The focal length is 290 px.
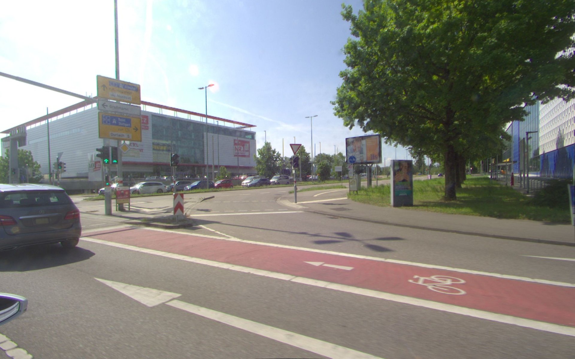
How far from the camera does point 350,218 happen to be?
41.5 feet

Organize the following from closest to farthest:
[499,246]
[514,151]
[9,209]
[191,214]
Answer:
[9,209], [499,246], [191,214], [514,151]

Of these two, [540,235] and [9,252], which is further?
[540,235]

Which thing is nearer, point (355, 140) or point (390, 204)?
point (390, 204)

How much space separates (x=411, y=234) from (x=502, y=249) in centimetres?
237

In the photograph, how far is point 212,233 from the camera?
29.6 ft

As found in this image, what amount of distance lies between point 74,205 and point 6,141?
3262cm

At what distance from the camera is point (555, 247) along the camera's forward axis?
23.7 feet

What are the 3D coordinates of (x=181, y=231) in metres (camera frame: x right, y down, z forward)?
(-3.40, 1.43, 9.40)

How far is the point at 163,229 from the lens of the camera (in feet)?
32.6

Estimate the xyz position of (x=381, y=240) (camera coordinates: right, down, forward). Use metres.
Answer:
(2.58, 1.46, 8.11)

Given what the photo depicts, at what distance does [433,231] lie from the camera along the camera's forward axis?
9.73 meters

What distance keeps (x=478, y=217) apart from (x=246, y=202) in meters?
13.8

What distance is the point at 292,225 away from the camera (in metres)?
11.0

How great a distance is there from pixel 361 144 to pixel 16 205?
28282 mm

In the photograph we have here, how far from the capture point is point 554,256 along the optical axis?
635 centimetres

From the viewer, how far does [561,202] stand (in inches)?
502

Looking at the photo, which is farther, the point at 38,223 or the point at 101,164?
the point at 101,164

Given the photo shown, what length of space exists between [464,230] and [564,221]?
395cm

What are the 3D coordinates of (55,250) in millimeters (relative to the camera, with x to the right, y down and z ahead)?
(-5319, 1445, 6728)

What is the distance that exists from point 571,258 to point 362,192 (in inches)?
723

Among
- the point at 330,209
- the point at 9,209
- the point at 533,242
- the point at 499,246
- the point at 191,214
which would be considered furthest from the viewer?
the point at 330,209

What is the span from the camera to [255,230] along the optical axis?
375 inches
